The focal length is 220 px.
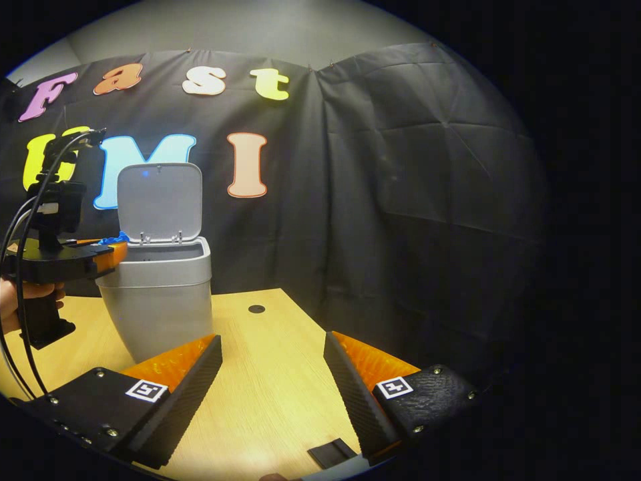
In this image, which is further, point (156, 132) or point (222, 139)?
point (222, 139)

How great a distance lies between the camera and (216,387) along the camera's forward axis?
26.9 centimetres

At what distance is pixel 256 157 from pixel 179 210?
0.46m

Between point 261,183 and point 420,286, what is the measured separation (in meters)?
0.74

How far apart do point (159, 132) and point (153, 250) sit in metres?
0.50

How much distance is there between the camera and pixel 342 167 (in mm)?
867

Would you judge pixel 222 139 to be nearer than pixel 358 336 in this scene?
Yes

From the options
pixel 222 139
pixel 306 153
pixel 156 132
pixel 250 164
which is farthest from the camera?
pixel 306 153

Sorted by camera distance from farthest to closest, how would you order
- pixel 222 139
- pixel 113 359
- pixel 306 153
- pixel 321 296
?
1. pixel 321 296
2. pixel 306 153
3. pixel 222 139
4. pixel 113 359

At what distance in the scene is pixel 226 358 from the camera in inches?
14.54

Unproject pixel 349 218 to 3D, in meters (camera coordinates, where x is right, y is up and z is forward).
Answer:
(0.123, 0.104, 0.877)

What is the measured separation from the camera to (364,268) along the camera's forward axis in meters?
0.86

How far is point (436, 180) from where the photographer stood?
0.61 meters

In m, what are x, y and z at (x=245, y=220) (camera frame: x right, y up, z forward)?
(-0.276, 0.085, 0.751)

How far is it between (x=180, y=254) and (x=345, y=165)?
742 millimetres

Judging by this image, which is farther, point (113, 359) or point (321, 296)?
point (321, 296)

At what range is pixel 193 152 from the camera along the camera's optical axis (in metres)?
0.57

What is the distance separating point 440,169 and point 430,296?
1.599ft

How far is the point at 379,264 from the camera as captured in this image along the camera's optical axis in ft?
2.70

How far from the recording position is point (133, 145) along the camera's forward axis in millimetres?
428

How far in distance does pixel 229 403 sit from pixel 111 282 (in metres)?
0.30

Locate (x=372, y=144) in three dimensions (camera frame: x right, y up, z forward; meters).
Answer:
(0.226, 0.427, 0.757)

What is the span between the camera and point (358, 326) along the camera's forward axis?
0.88m
